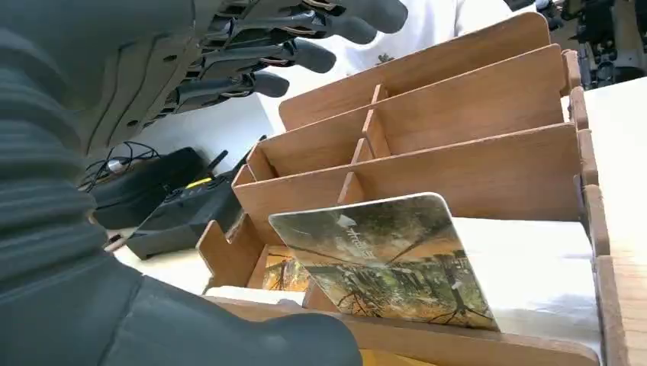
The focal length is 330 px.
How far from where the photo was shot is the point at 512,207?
5.78 inches

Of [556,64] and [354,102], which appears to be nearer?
[556,64]

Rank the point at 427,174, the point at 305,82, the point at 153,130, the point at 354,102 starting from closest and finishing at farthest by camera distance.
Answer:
1. the point at 427,174
2. the point at 354,102
3. the point at 305,82
4. the point at 153,130

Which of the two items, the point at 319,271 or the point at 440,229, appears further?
the point at 319,271

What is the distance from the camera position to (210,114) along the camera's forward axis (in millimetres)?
692

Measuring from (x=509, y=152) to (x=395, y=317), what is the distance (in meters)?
0.082

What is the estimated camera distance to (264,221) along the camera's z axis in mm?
231

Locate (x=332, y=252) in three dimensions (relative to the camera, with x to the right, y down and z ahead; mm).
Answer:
(0, 19, 100)

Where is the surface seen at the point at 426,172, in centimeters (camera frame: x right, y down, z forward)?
(4.5, -0.8, 15.5)

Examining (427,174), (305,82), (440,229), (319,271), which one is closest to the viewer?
(440,229)

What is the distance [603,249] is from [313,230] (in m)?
0.086

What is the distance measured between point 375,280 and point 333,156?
14.5 centimetres

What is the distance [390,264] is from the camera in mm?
93

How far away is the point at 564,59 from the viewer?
0.501ft

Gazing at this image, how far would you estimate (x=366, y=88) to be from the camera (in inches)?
8.99

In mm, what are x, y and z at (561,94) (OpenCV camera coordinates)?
(115, -47, 162)

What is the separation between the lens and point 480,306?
9.1 cm

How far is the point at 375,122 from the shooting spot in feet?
0.667

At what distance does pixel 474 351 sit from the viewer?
3.70 inches

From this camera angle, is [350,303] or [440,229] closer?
[440,229]

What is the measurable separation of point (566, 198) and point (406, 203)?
9.9cm

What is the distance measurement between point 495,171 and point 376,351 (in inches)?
3.49
